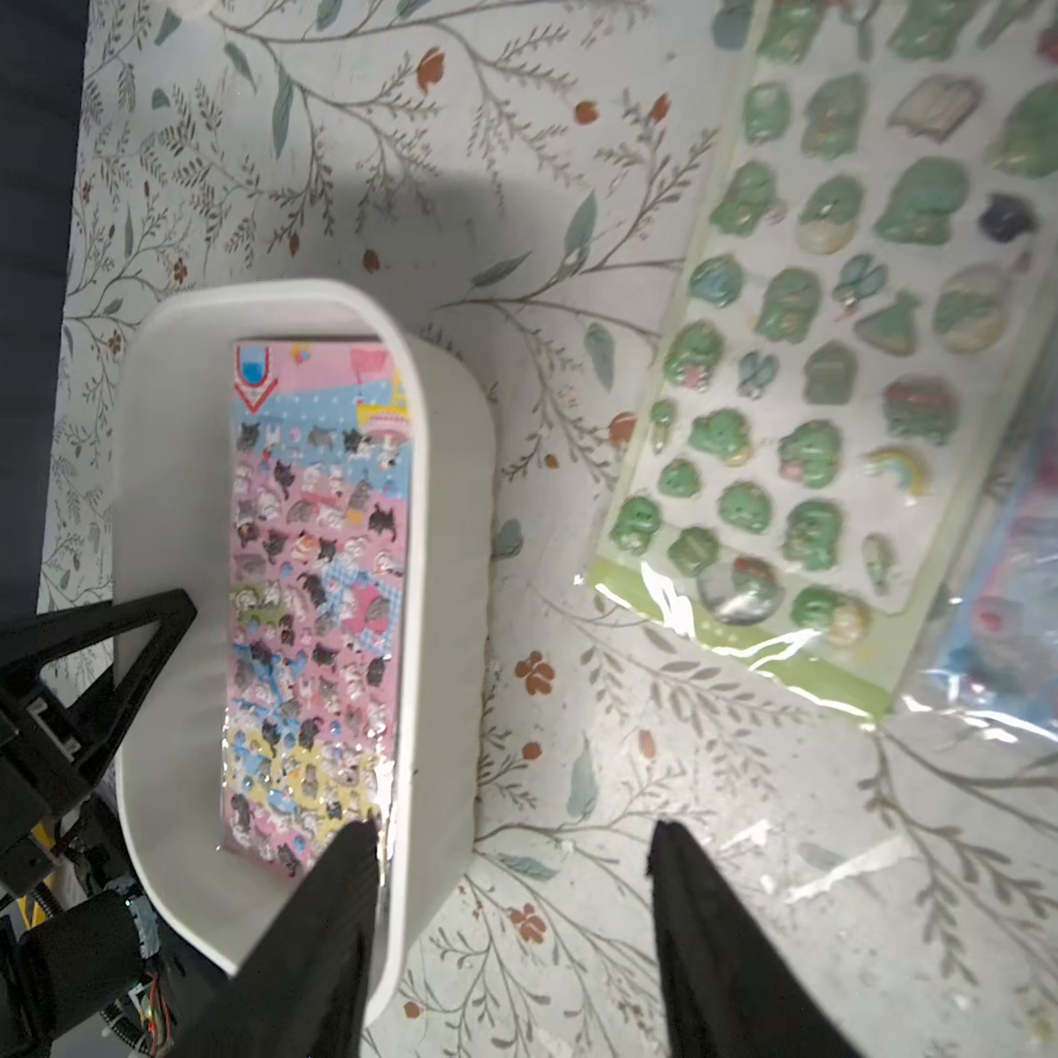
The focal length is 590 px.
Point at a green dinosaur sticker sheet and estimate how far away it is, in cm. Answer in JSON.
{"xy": [930, 126], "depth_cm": 15.4}
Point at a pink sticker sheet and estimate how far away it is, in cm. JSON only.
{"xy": [319, 512], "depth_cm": 24.4}
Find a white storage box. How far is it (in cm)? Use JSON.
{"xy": [219, 894], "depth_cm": 26.6}
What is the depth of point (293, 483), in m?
0.250
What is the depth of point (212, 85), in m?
0.325
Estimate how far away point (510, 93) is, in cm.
22.2
